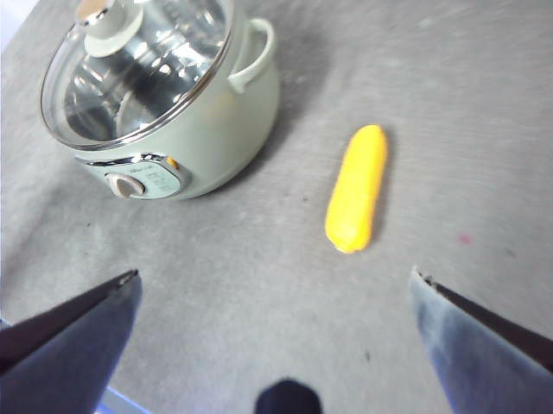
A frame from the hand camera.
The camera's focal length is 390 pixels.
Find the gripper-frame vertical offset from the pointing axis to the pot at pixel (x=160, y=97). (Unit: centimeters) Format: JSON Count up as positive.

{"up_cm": 2.1}

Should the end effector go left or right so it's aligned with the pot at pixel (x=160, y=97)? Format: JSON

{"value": "left"}

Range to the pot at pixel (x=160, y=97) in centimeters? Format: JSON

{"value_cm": 50.4}

